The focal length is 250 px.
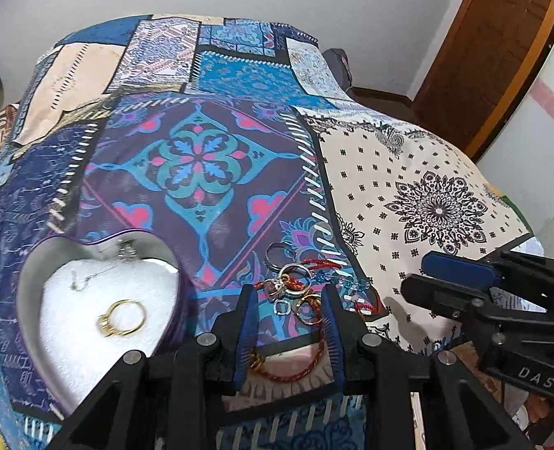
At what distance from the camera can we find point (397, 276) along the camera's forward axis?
18.2cm

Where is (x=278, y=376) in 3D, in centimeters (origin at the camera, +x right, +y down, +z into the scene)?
(0.0, 8.2, 11.9)

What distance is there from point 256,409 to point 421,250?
169mm

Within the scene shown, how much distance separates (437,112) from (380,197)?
1911 mm

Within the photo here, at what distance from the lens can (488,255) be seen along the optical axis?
0.428 ft

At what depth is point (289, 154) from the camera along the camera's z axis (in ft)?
0.672

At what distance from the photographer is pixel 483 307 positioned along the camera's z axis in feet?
0.285

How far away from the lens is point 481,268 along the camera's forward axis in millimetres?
119

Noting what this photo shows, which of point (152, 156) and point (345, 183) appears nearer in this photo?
point (152, 156)

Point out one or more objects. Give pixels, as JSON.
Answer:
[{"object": "wooden door", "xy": [490, 47]}, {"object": "gold ring", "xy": [121, 317]}, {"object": "thin silver chain", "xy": [83, 278]}, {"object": "heart-shaped purple tin", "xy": [30, 276]}]

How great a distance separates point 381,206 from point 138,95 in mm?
291

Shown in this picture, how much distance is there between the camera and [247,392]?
110mm

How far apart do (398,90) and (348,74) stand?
0.791 meters

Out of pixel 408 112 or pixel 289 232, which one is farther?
pixel 408 112

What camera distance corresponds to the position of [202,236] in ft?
0.526

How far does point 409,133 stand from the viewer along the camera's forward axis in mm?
300

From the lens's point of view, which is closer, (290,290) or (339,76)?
(290,290)

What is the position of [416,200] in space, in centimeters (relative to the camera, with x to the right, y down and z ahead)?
(13.8, -2.5, 22.3)
